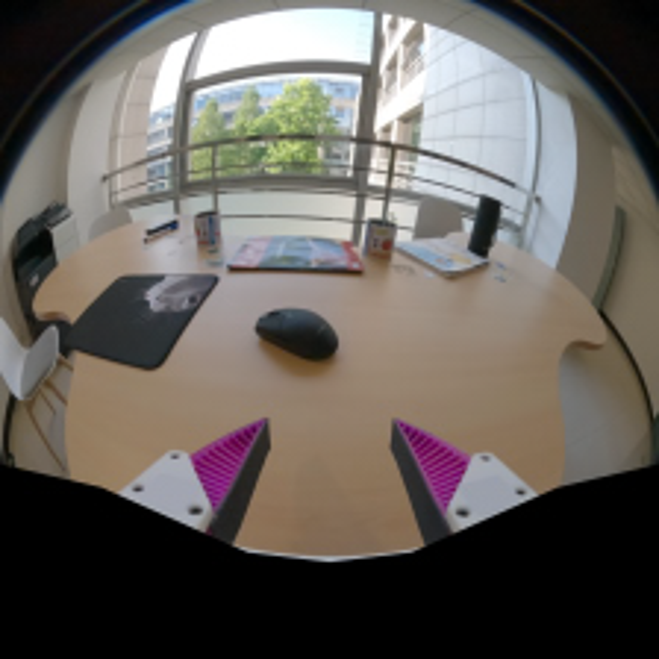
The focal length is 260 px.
the small dark mouse tip-to-tip length (cm): 9.5
the small dark mouse width estimate (cm): 5.4
